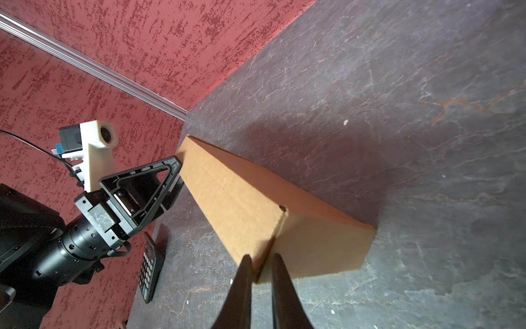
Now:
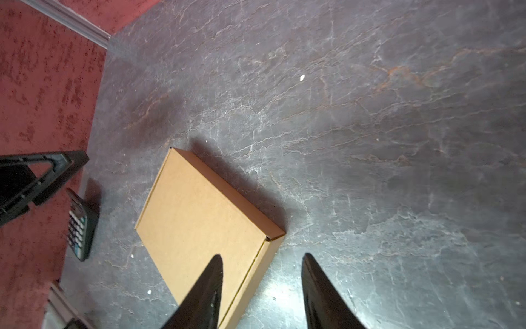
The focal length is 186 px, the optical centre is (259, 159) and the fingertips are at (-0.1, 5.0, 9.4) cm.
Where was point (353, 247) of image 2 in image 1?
[437, 314]
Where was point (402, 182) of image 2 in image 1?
[492, 226]
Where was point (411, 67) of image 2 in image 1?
[470, 97]
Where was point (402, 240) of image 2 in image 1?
[514, 308]
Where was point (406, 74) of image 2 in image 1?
[465, 104]
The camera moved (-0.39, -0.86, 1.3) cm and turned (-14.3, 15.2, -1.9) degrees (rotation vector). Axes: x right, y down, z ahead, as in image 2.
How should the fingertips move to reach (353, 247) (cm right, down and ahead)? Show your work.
Same point in image 1: (437, 314)
Lens distortion: small, but non-square pixels can throw off triangulation
Depth ≈ 17.8 cm
Right of the camera ≈ 9.0 cm
Down from the camera ≈ 7.9 cm
Offset = (right, down, depth) - fingertips = (9.0, 7.9, 17.8) - (-0.1, 5.0, 9.4) = (9.1, 2.9, 8.4) cm
Between the fingers? no
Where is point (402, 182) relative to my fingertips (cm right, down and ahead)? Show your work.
Same point in image 1: (492, 226)
Lens distortion: small
Without the rotation = (492, 226) rotated by (14.3, -15.2, 1.9) degrees = (387, 173)
Shift in x = 387 - 402 = -15 px
Pixels from centre = 387 - 259 = 128 px
Depth = (focal length × move right - pixels from centre × move ahead) / shift = (186 × (-0.39) - 128 × 1.3) / (-15) = (-72.54 - 166.4) / (-15) = -238.94 / (-15) = 15.9 cm
Right of the camera = (x - centre x) × depth / focal length = (402 - 259) × 15.9 / 186 = 12.2 cm
Down from the camera = (y - centre y) × depth / focal length = (182 - 159) × 15.9 / 186 = 2.0 cm
Offset = (right, down, depth) - fingertips = (12.2, 2.0, 15.9) - (-0.1, 5.0, 9.4) = (12.3, -3.0, 6.5) cm
Between the fingers? no
